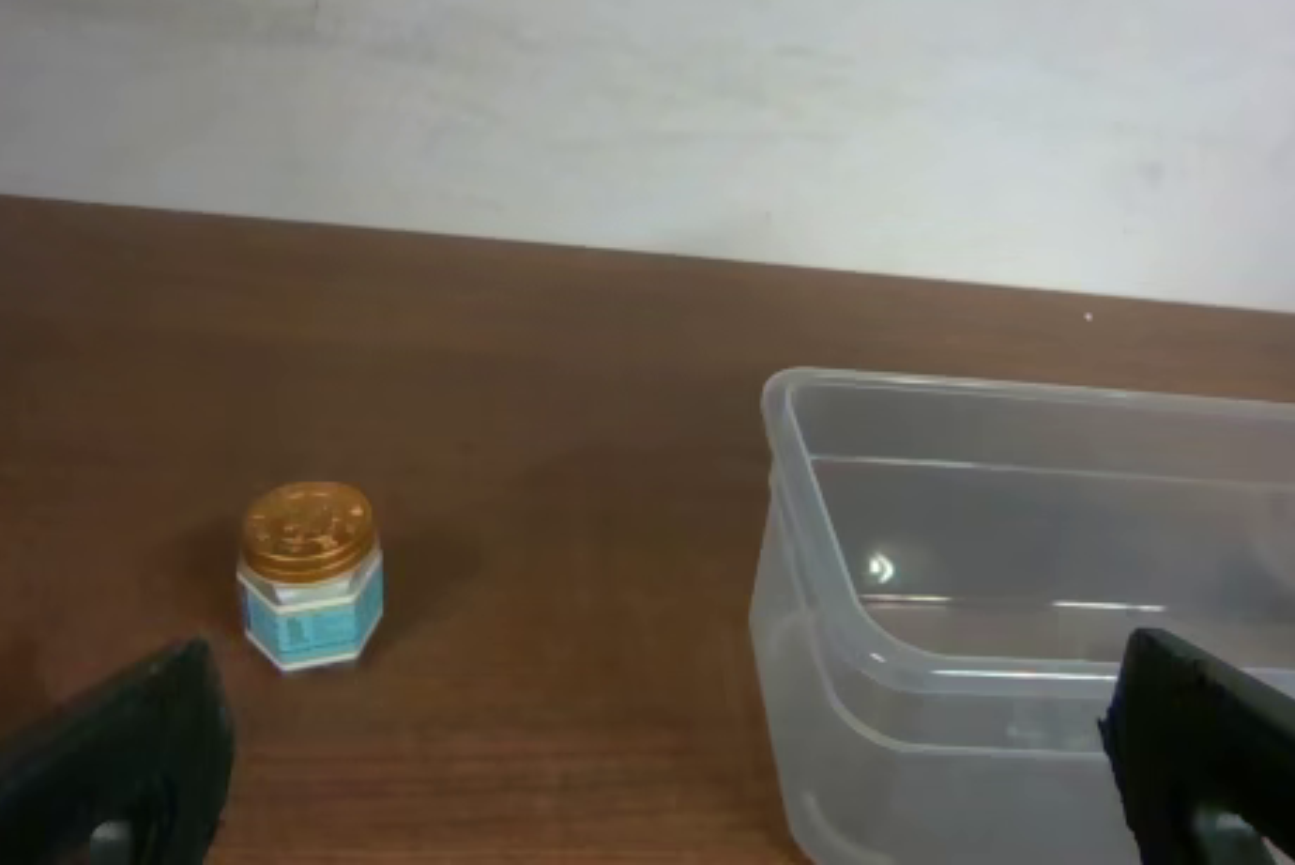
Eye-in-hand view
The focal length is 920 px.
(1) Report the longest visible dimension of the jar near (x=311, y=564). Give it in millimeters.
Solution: roughly 59 mm
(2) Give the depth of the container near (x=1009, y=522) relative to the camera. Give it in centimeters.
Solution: roughly 35.0 cm
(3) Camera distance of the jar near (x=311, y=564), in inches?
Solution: roughly 10.8 in
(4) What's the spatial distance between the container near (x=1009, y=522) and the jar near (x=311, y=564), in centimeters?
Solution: roughly 24.9 cm
